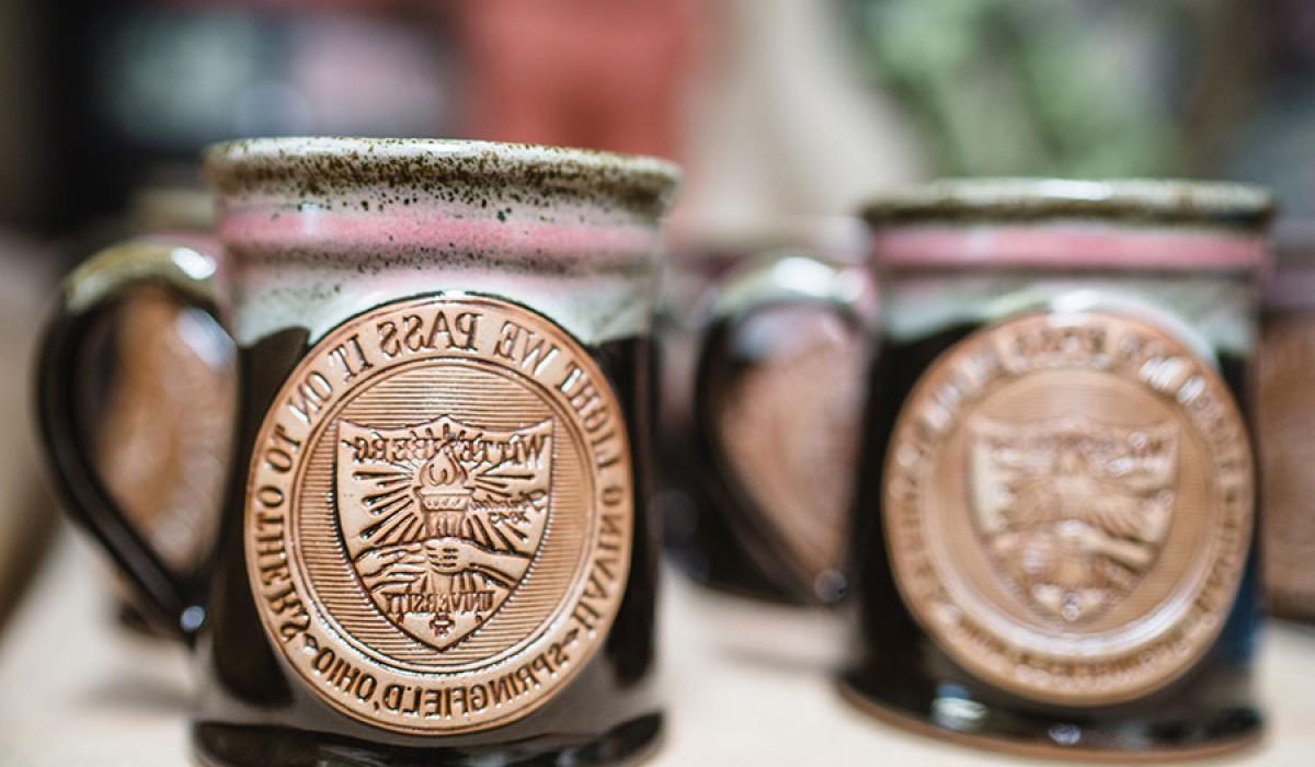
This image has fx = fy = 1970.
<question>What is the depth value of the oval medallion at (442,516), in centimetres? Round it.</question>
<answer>Roughly 35 centimetres.</answer>
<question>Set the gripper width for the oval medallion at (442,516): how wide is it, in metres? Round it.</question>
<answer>Roughly 0.07 metres.</answer>
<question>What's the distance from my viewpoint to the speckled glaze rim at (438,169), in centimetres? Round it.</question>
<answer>Roughly 35 centimetres.</answer>
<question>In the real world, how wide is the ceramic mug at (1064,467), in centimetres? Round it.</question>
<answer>Roughly 8 centimetres.</answer>
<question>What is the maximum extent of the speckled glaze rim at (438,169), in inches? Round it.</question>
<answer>Roughly 3 inches.</answer>
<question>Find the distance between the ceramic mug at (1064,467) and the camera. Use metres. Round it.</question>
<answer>Roughly 0.38 metres.</answer>
